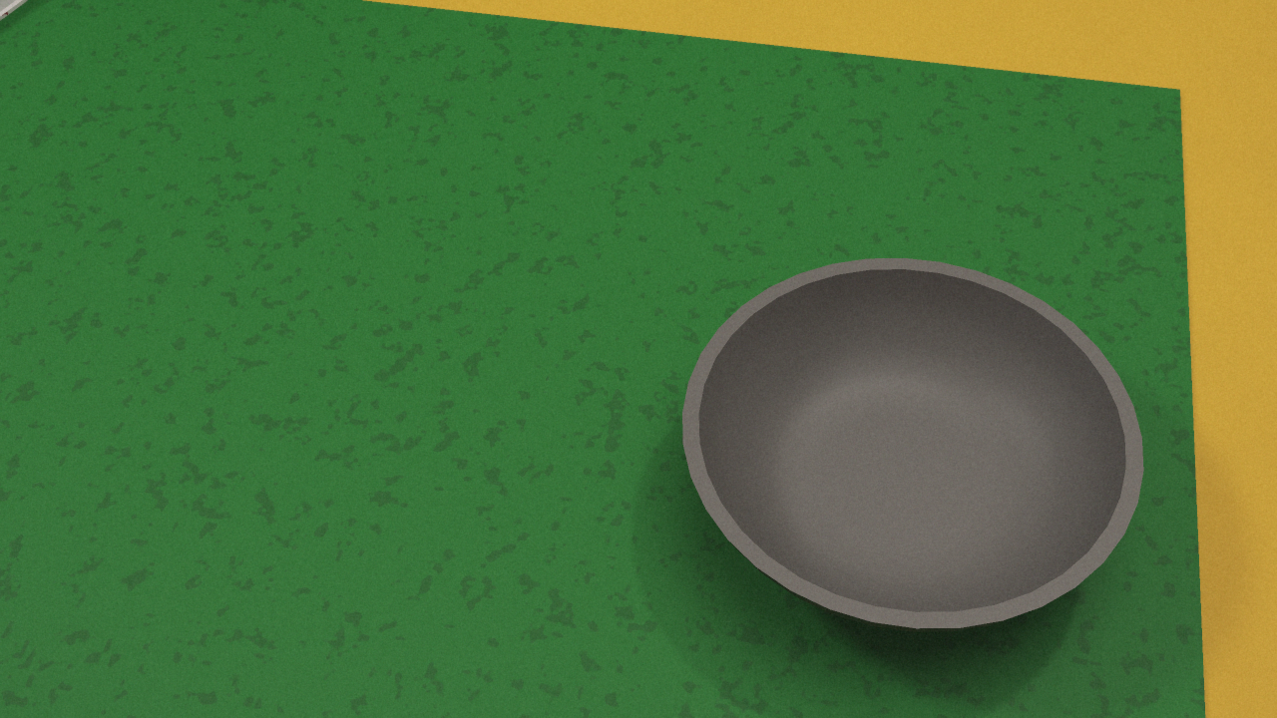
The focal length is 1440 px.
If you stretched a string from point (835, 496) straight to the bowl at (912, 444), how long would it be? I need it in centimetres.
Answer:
2.0 cm
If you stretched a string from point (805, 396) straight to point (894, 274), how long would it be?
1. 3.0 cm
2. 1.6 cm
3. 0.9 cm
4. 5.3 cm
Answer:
1
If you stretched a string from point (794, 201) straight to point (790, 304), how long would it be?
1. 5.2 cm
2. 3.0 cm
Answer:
1
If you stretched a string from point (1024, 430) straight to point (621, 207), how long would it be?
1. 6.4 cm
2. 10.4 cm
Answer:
2
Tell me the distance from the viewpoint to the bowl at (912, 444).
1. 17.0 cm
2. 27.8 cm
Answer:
2
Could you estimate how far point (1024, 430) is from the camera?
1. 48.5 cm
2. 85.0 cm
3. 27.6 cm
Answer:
3
